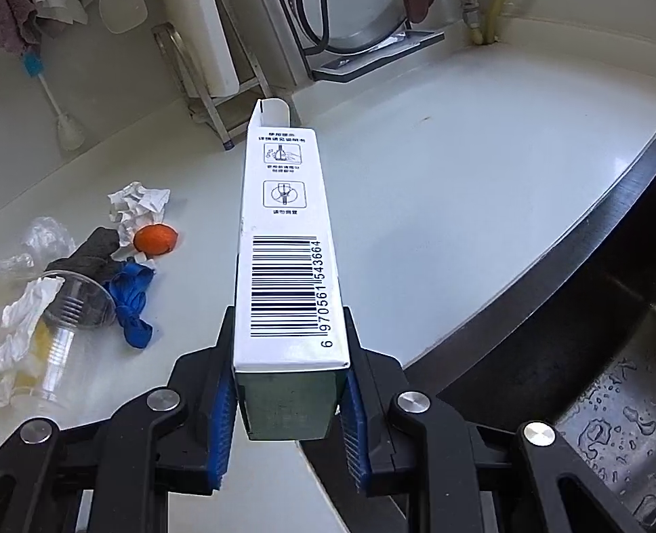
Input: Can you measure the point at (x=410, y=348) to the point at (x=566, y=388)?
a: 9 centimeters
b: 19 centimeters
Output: b
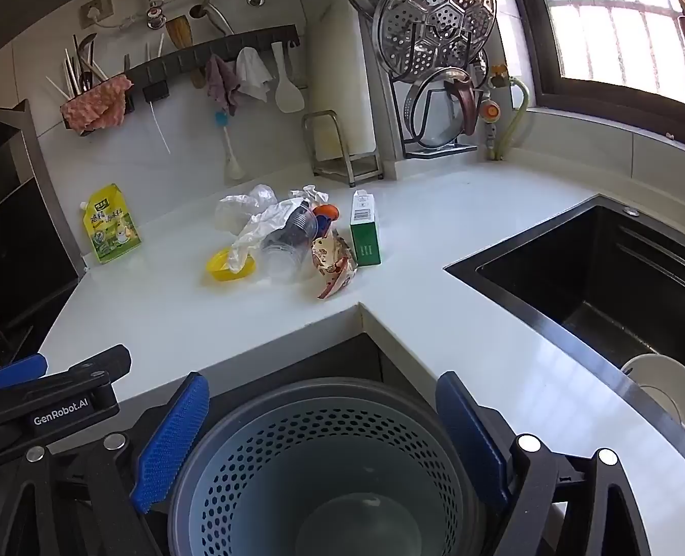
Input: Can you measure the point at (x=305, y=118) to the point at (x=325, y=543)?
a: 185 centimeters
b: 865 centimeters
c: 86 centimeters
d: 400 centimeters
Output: c
